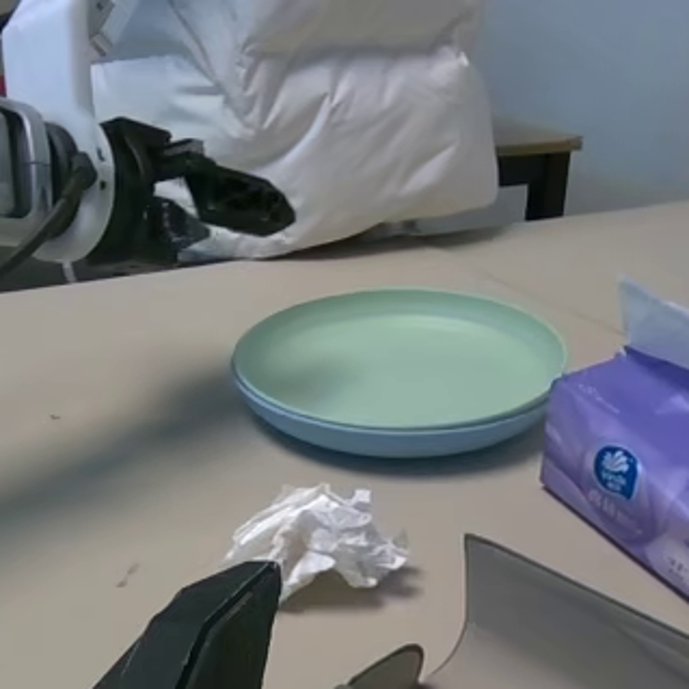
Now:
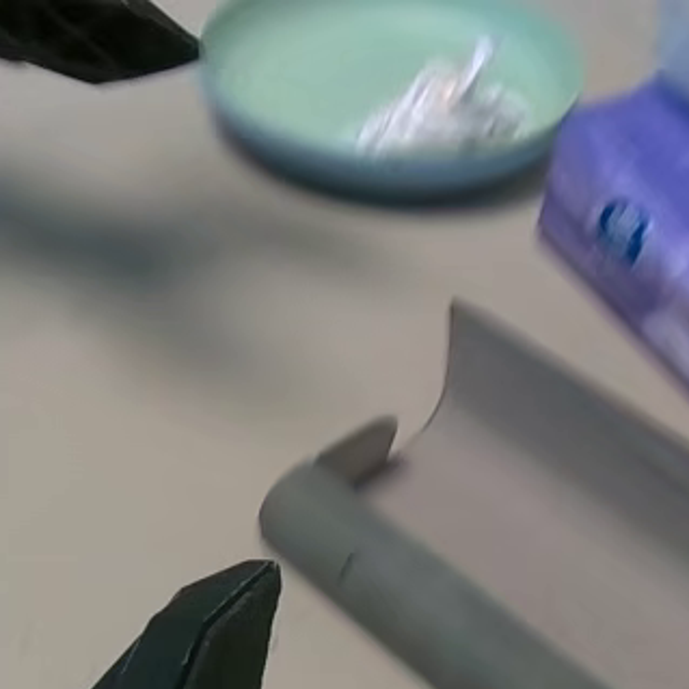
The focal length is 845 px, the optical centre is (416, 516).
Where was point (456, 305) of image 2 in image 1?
[470, 538]
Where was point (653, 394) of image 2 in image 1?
[664, 613]
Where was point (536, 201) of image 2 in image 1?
[536, 460]
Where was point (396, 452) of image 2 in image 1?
[425, 679]
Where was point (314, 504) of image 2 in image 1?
out of view
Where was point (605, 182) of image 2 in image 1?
[595, 434]
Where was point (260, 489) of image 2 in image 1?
out of view
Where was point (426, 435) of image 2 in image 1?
[453, 662]
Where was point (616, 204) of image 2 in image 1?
[607, 450]
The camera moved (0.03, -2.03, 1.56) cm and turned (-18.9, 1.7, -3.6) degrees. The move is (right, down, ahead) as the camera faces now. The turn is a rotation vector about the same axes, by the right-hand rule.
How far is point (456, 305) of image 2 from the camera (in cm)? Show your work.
Match in image 1: (470, 538)
Lens distortion: small
With the camera's turn undone = (470, 538) rotated by (18.9, -1.7, 3.6) degrees = (454, 254)
Disparity in y = 254 - 305 = -51 px
Pixels from centre = 254 - 516 = -262 px
Depth = (focal length * move down - pixels from centre * move ahead) / disparity = (845 * (-2.03) - (-262) * 1.56) / (-51) = (-1715.35 - (-408.72)) / (-51) = -1306.63 / (-51) = 25.6 cm
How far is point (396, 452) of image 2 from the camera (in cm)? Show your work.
Match in image 1: (425, 679)
Lens distortion: small
With the camera's turn undone = (425, 679) rotated by (18.9, -1.7, 3.6) degrees = (398, 397)
Disparity in y = 397 - 452 = -55 px
Pixels from centre = 397 - 516 = -119 px
Depth = (focal length * move down - pixels from centre * move ahead) / disparity = (845 * (-2.03) - (-119) * 1.56) / (-55) = (-1715.35 - (-185.64)) / (-55) = -1529.71 / (-55) = 27.8 cm
